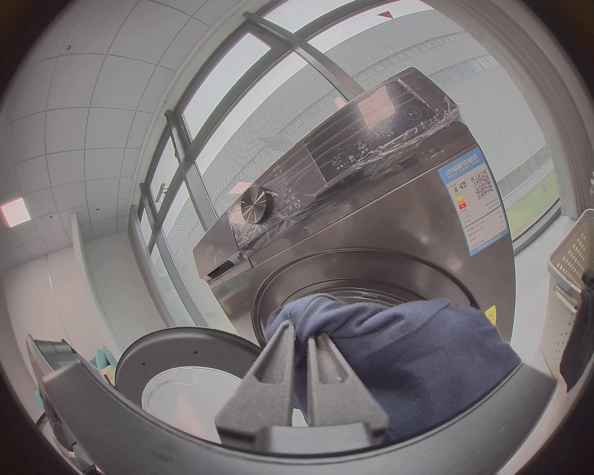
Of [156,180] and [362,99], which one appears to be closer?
[362,99]

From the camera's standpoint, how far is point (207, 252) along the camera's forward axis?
13.53 inches

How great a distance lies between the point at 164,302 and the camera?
2286 millimetres

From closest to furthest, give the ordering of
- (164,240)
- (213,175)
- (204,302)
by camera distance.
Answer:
(213,175)
(204,302)
(164,240)

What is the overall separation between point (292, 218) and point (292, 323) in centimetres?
15.5

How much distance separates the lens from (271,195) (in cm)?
22.9

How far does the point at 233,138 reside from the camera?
1.19 metres

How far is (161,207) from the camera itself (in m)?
1.94

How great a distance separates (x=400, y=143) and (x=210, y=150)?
171.5 cm

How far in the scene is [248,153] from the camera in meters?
1.14

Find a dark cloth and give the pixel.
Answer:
(582, 334)

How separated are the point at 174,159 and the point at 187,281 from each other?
1678 millimetres

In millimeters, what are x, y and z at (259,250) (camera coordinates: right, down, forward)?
(-65, 22, 264)

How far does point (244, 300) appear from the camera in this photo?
328 millimetres

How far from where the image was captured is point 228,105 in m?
1.10

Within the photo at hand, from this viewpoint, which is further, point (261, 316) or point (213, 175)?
point (213, 175)

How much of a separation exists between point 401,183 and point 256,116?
4.350ft

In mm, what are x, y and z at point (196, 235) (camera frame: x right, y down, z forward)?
(-1116, -15, 1592)
